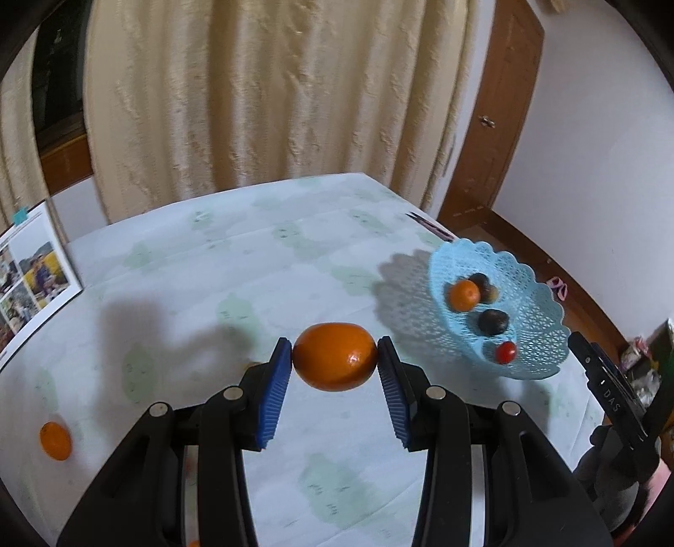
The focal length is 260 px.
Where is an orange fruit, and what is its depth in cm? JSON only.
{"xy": [333, 356], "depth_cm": 10.5}
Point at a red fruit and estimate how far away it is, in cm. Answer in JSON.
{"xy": [506, 352], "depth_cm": 23.2}
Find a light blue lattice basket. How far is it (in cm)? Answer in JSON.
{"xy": [537, 329], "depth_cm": 26.4}
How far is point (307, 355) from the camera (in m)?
0.107
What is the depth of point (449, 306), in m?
0.294
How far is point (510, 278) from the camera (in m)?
0.319
